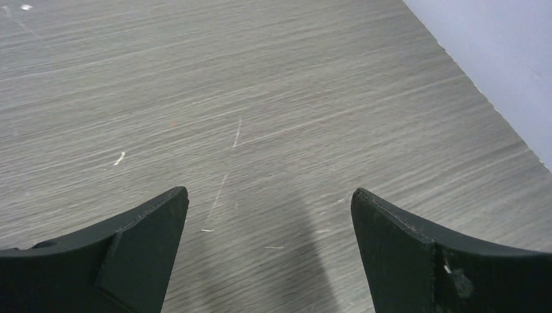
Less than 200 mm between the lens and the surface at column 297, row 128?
no

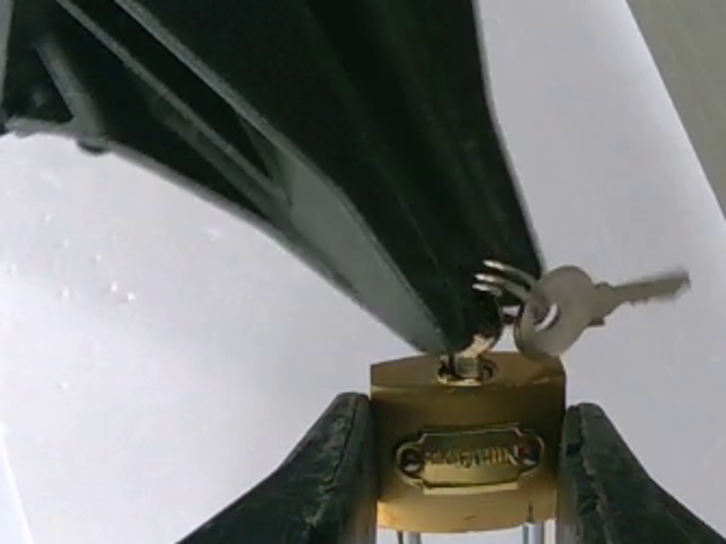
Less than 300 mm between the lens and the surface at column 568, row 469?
yes

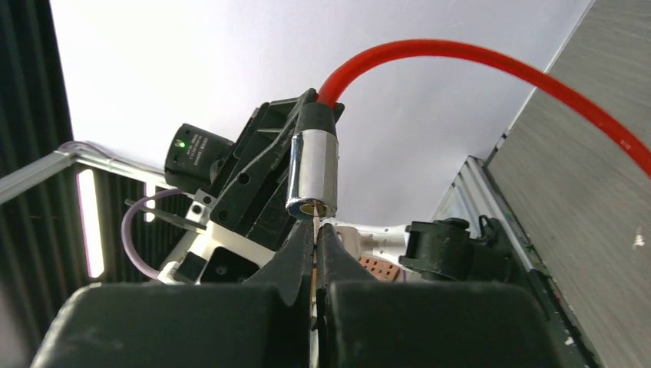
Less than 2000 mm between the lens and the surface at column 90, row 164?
yes

